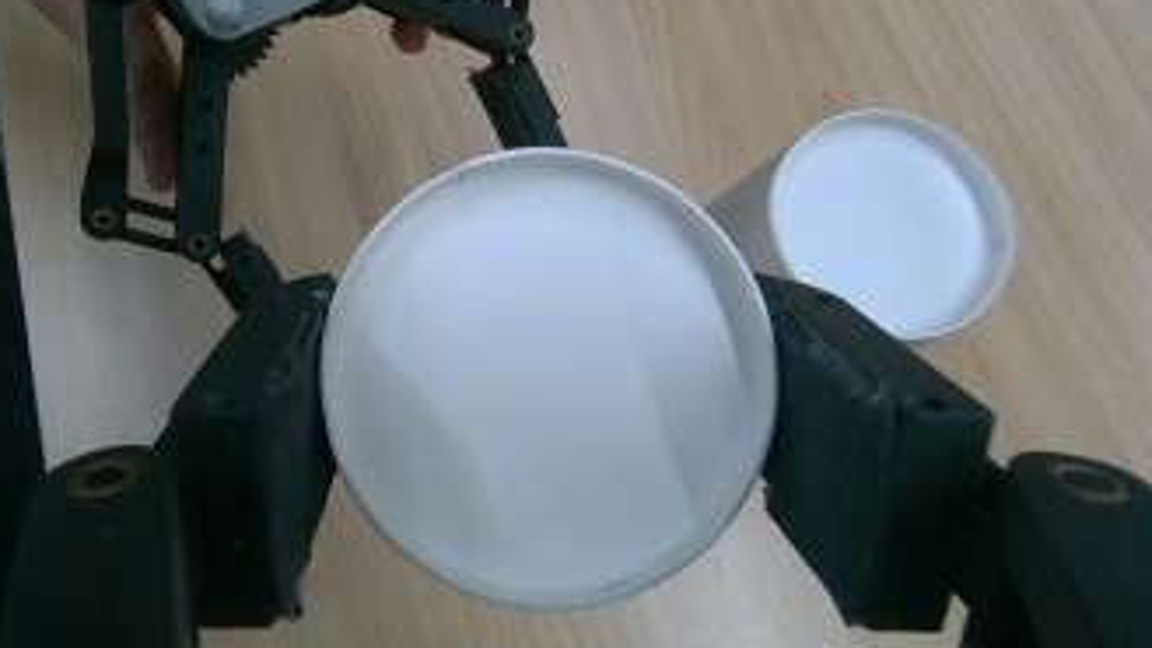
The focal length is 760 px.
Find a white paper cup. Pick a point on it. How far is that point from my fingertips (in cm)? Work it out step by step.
Where the fingertips would meet: pixel (531, 330), depth ≈ 11.2 cm
White paper cup: pixel (898, 173), depth ≈ 17.6 cm
Ahead = object depth - fingertip depth = 17.6 - 11.2 = 6.4 cm
Right of the fingertips ≈ 9.0 cm
Down from the fingertips ≈ -3.3 cm
Total distance = √(ahead² + right² + down²) = √(6.4² + 9.0² + (-3.3)²) = 11.5 cm
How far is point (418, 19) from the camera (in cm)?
20.5
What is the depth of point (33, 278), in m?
0.341
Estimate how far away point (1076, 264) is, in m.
0.347
